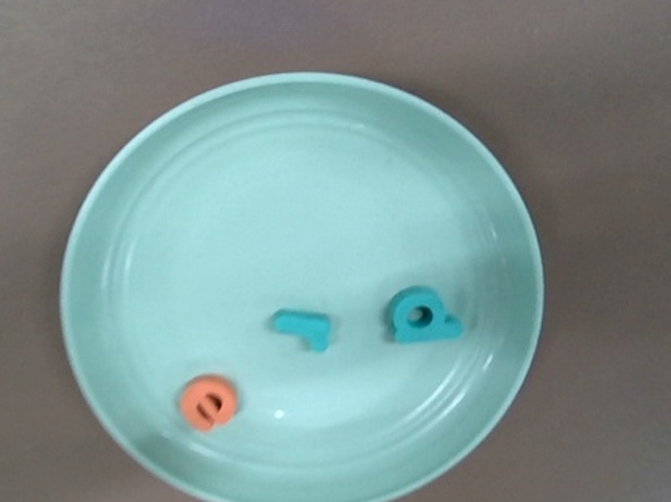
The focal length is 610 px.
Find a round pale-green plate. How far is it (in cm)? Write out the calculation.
Pixel: (119, 229)
Edges: (61, 295), (543, 295)
Apparent span = 543 − 61 = 482 px
True span ≈ 19.7 cm
Distance from the camera = focal length × true span ÷ apparent span = 610 × 19.7 ÷ 482 = 24.9 cm
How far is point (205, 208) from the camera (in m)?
0.251
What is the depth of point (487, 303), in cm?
26.9
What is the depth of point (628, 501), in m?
0.328
